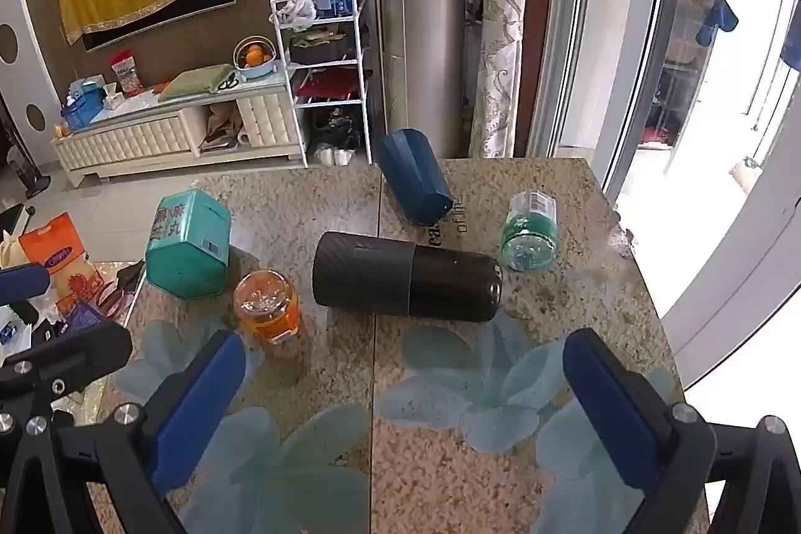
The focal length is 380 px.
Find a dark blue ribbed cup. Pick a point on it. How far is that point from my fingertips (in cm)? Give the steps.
Where the fingertips would meet: pixel (409, 327), depth ~ 12.9 cm
Dark blue ribbed cup: pixel (416, 176), depth ~ 46.0 cm
Forward = object depth - fingertip depth = 46.0 - 12.9 = 33.1 cm
Right of the fingertips ~ 1.2 cm
Down from the fingertips ~ -9.3 cm
Straight-line distance = sqrt(forward**2 + right**2 + down**2) = sqrt(33.1**2 + 1.2**2 + (-9.3)**2) = 34.4 cm
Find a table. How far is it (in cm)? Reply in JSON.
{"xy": [465, 483], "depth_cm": 27.1}
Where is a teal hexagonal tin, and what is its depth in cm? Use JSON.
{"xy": [189, 244], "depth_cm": 35.2}
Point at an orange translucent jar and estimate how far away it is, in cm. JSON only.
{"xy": [268, 306], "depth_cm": 34.1}
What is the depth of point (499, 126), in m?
1.46
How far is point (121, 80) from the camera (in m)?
1.59
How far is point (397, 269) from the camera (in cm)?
34.6
